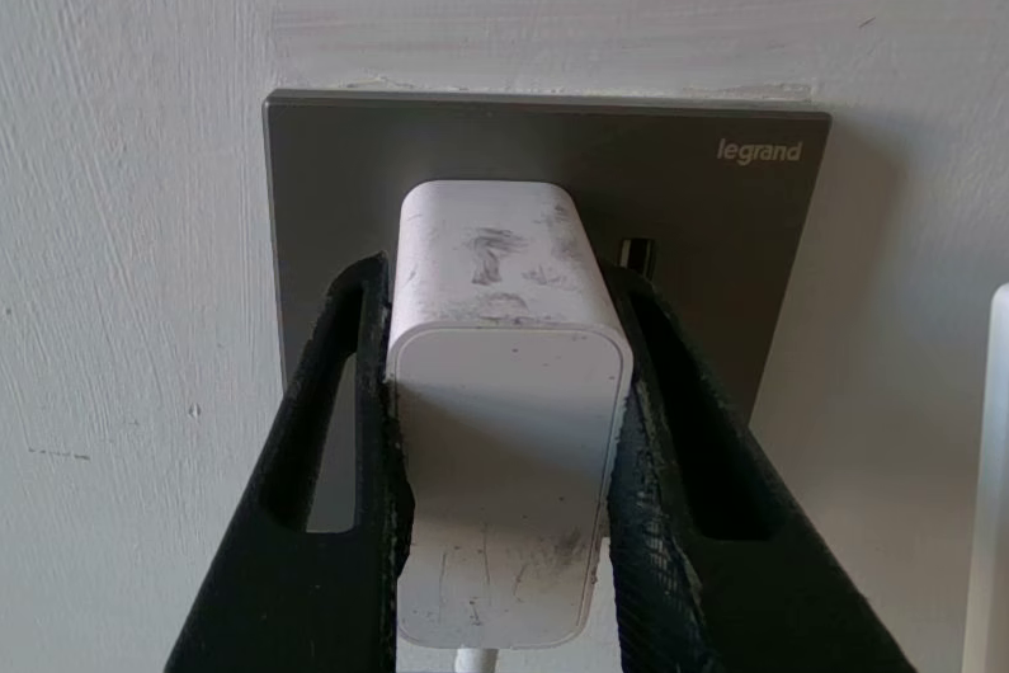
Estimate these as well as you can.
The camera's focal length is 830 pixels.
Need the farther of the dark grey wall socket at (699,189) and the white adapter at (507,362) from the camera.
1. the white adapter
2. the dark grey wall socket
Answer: 2.
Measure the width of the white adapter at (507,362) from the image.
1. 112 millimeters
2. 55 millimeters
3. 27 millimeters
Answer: 3.
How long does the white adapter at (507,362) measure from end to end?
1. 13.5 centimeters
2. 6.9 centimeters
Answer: 2.
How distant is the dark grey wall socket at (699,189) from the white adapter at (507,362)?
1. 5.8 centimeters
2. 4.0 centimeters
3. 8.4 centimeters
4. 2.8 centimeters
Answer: 1.
